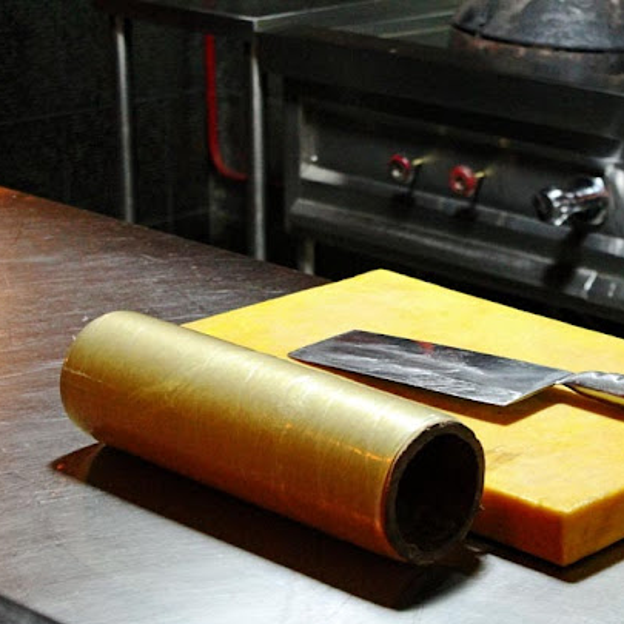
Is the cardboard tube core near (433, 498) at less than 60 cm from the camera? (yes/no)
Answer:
no
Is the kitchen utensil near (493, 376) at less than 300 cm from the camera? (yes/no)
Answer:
yes
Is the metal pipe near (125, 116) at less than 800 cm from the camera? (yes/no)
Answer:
yes
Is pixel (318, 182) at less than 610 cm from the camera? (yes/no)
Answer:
yes
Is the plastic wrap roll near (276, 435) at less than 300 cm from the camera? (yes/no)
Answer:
yes
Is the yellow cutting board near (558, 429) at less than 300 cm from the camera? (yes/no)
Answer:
yes
